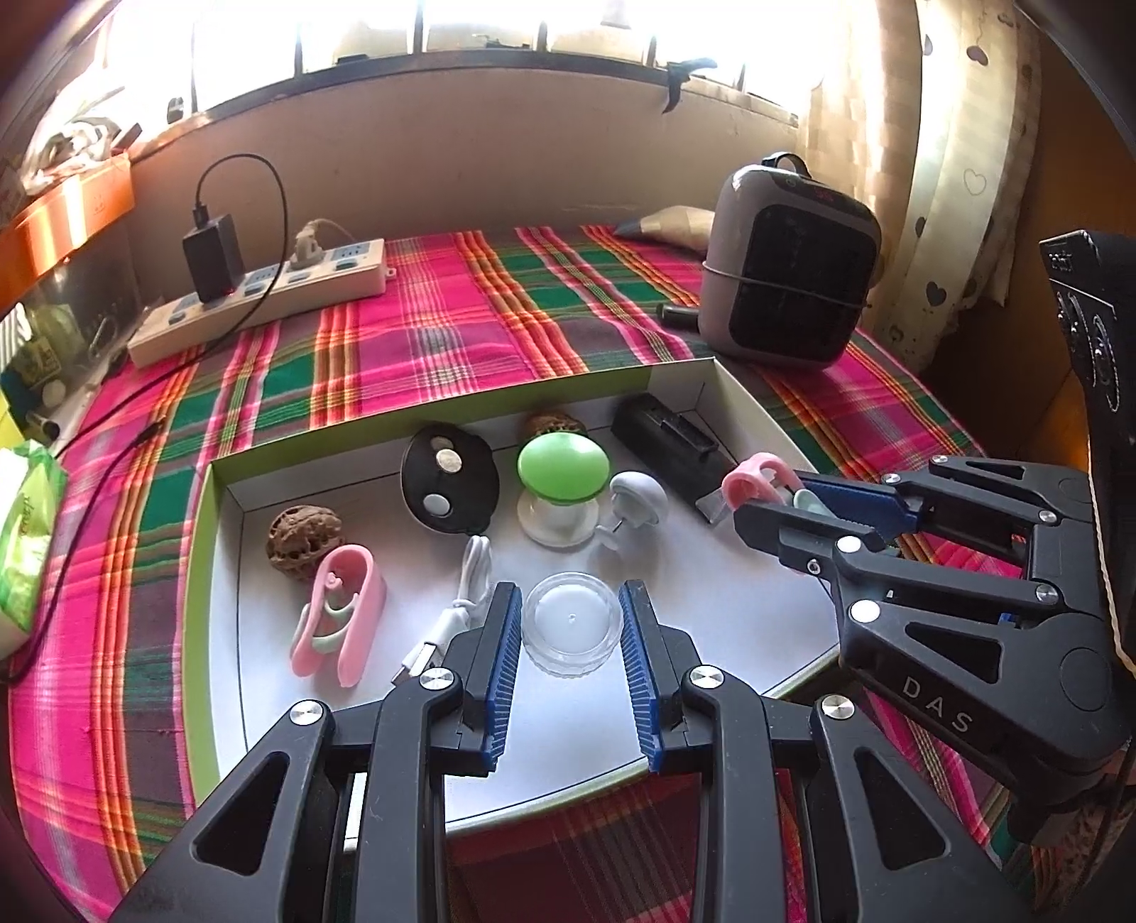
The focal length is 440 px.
Width-wise, the black oval case comes in at 38 millimetres.
The black oval case near column 451, row 485 and the walnut near column 302, row 533 sit about 58 millimetres from each other.
